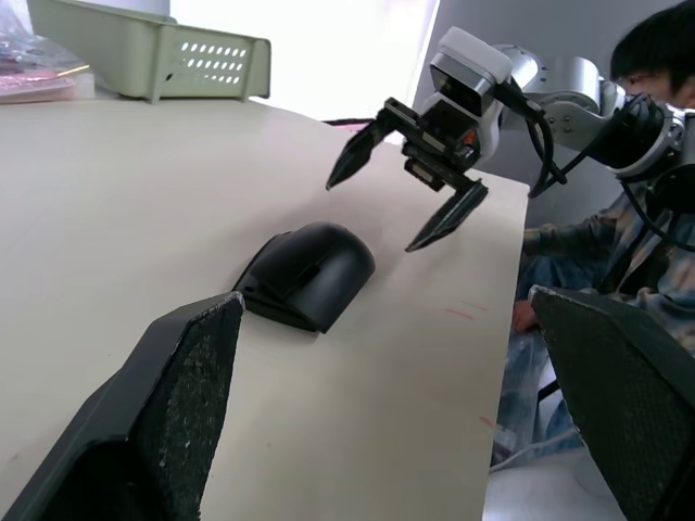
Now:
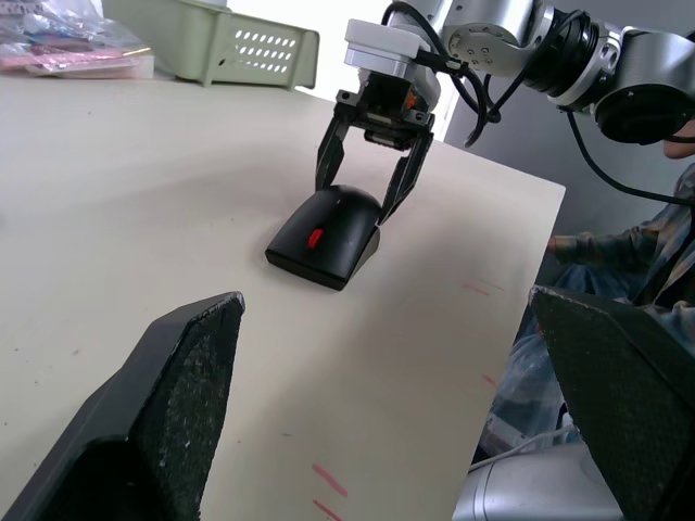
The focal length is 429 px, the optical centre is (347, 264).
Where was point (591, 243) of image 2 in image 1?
[554, 235]
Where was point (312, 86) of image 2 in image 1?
[266, 95]
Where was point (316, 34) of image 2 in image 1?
[267, 42]
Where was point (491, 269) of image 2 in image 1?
[472, 287]
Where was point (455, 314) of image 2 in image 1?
[443, 345]
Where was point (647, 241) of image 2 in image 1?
[606, 229]
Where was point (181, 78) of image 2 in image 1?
[126, 96]
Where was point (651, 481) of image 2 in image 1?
on the gripper
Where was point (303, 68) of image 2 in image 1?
[256, 78]
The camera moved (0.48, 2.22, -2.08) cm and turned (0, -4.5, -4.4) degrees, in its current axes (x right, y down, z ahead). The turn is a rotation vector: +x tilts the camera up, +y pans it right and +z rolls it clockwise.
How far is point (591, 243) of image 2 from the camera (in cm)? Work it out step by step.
In image 1: (554, 235)
Lens distortion: small
With the camera's turn undone = (554, 235) rotated by (0, 4.5, 4.4) degrees = (599, 252)
Parallax in y = 252 - 243 = 9 px, too small to triangulate
Estimated depth ≈ 114.2 cm
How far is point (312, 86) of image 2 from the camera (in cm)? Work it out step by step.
In image 1: (266, 95)
Lens distortion: small
With the camera's turn undone = (266, 95) rotated by (0, 4.5, 4.4) degrees = (313, 92)
Parallax in y = 92 - 86 = 6 px, too small to triangulate
Estimated depth ≈ 87.2 cm
